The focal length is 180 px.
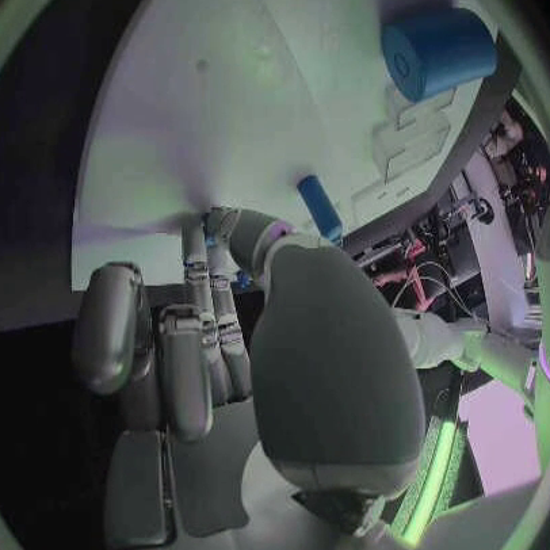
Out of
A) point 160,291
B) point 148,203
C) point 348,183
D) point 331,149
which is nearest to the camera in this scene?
point 148,203

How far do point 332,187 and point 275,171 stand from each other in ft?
0.252

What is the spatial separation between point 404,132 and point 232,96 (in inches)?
4.95

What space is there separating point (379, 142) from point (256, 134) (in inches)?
4.19

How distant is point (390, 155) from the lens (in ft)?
0.404

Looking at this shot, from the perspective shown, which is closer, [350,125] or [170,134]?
[170,134]

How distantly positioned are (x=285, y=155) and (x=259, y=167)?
0.060 ft

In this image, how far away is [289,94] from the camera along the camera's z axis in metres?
0.075

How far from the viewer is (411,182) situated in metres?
0.221

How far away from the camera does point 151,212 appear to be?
0.316ft

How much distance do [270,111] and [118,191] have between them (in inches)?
3.37

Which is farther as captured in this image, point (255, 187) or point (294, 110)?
point (255, 187)

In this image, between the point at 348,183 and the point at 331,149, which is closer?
the point at 331,149

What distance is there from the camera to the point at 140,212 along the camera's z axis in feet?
0.298

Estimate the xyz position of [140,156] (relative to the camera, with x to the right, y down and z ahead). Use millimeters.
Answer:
(-61, -46, 64)

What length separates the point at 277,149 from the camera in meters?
0.105

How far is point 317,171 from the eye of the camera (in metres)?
0.140

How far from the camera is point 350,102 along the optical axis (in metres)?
0.089

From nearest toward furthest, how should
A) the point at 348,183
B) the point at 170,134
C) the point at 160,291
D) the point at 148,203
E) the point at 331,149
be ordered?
the point at 170,134, the point at 148,203, the point at 331,149, the point at 348,183, the point at 160,291

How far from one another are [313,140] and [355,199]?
5.05 inches

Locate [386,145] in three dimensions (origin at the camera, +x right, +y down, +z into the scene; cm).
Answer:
(9.2, -8.5, 12.2)

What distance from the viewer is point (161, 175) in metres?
0.080

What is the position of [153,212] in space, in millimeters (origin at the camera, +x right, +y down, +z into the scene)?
(-76, -34, 98)
